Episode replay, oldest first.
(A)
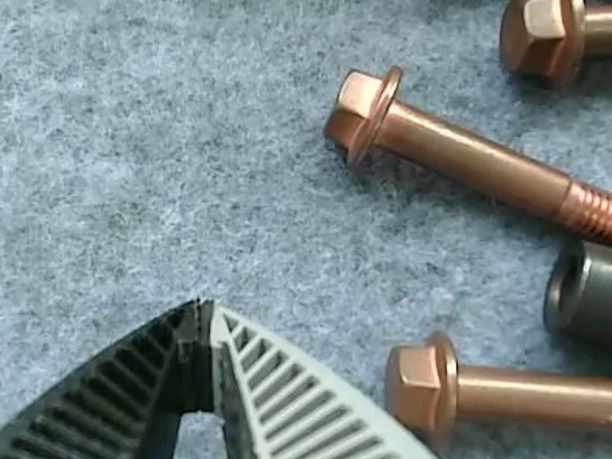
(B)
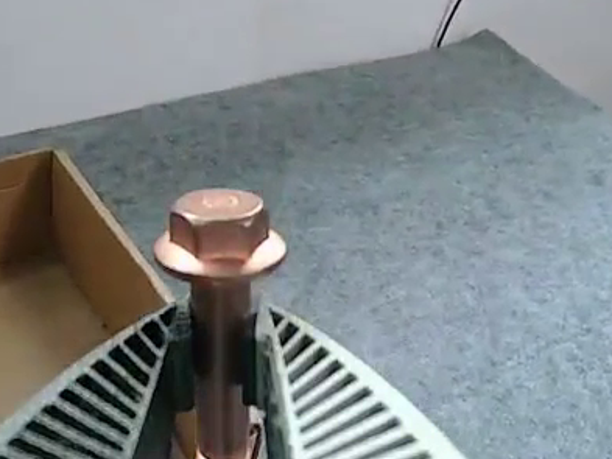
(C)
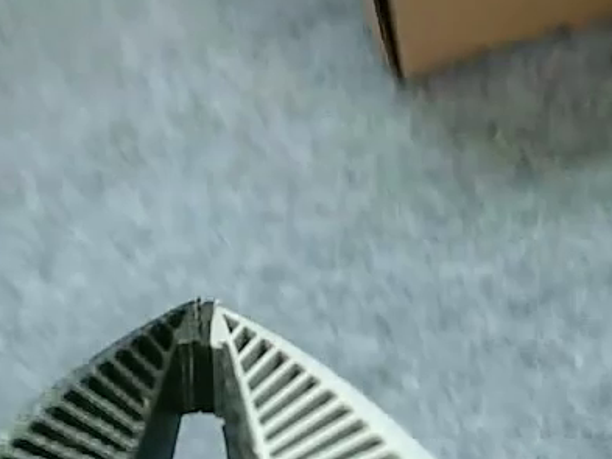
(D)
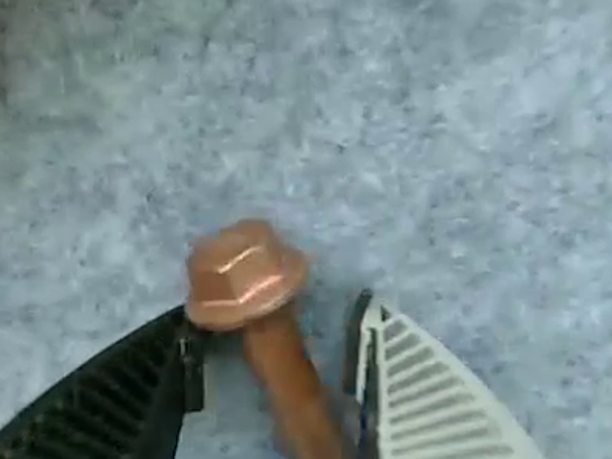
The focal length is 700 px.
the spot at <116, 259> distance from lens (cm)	11
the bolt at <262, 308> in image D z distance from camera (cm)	10
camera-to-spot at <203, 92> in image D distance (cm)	10
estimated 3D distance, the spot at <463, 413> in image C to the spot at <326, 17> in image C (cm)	13
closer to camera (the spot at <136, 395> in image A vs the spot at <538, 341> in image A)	spot at <136, 395> in image A
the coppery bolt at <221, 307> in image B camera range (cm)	11
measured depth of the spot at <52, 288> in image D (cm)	11
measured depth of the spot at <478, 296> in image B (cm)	42
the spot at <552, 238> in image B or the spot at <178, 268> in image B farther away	spot at <552, 238> in image B
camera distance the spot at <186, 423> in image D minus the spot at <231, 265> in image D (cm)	2
